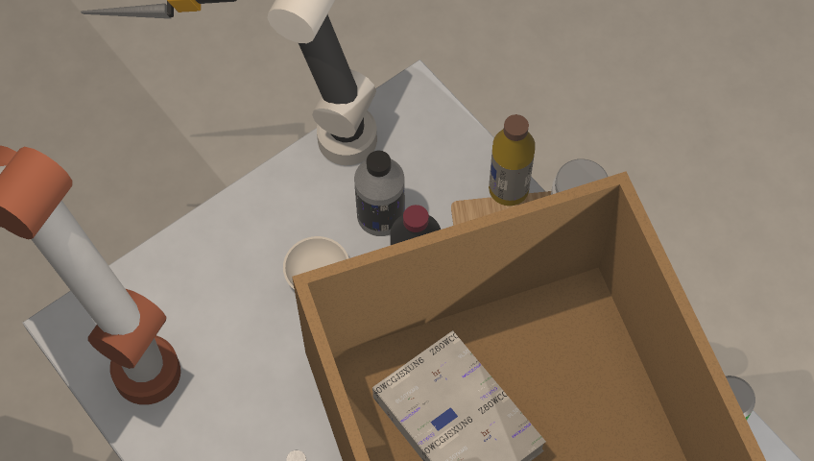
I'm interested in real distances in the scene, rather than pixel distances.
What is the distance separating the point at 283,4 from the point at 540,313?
50.0 cm

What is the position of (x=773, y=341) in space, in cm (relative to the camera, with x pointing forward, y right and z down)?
(272.6, 69.2, 21.0)

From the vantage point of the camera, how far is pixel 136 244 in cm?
282.8

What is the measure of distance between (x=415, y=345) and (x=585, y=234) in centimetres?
25.2

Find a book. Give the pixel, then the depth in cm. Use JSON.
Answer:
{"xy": [455, 408], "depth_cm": 171.1}

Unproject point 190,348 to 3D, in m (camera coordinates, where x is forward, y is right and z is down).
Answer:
(1.791, -0.269, 0.146)

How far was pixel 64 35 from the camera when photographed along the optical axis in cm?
305.6

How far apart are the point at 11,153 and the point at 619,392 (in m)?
0.77

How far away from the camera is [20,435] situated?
8.690 ft

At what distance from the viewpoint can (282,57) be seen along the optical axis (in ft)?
9.93

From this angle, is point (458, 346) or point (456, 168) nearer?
point (458, 346)

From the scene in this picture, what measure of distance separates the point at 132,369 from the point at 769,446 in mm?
764

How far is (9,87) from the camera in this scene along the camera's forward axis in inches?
117.96

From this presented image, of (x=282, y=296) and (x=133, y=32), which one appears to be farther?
(x=133, y=32)

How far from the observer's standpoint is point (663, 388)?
5.635ft

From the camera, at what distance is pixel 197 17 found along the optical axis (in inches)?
121.06

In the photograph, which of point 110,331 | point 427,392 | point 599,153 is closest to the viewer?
point 110,331

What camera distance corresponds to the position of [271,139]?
9.630ft
